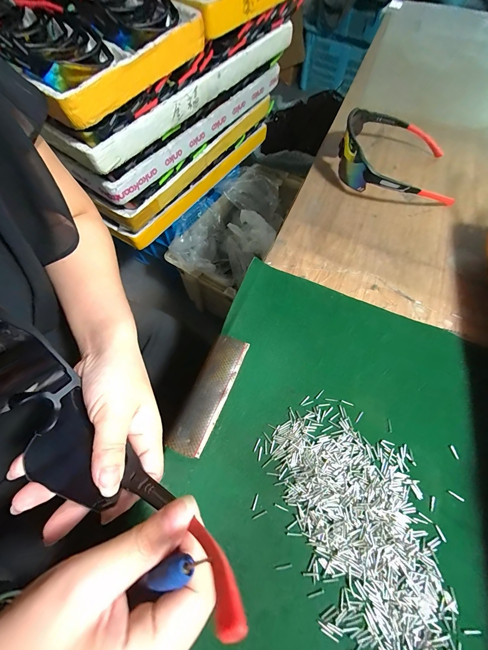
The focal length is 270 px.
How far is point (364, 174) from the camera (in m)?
0.354
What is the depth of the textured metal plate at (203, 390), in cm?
26.4
